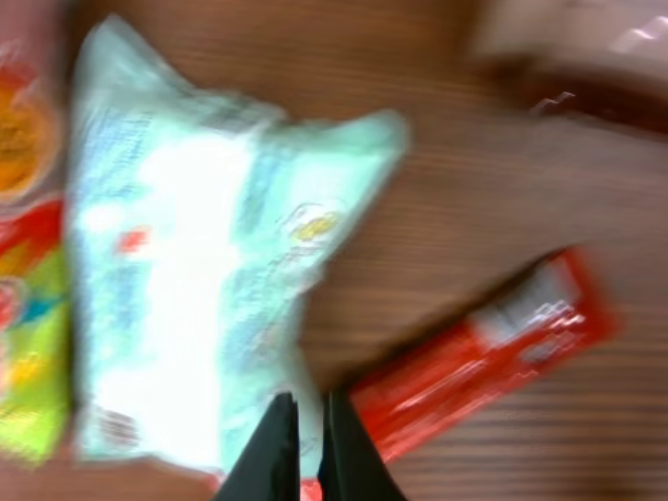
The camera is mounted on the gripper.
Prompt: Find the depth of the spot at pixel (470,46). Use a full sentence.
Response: Looking through the camera, the spot at pixel (470,46) is about 5.3 inches away.

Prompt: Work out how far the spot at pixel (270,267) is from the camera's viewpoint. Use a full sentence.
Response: The spot at pixel (270,267) appears at a camera distance of 4.9 inches.

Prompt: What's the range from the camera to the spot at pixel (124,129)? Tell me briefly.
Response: The spot at pixel (124,129) sits 4.1 inches from the camera.

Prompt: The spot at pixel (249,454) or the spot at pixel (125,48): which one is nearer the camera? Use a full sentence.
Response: The nearer to the camera, of the spot at pixel (249,454) and the spot at pixel (125,48), is the spot at pixel (249,454).

